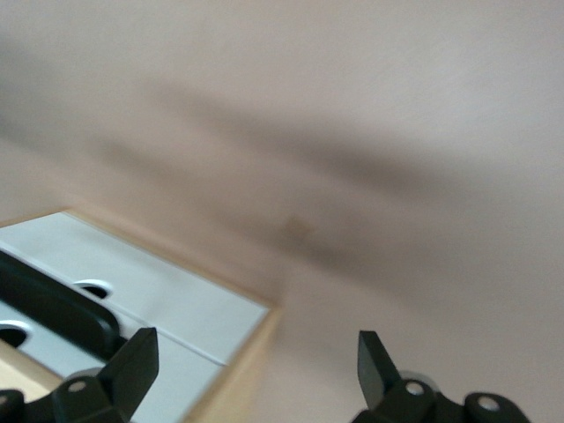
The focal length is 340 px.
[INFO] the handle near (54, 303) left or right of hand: left
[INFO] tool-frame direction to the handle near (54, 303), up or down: down
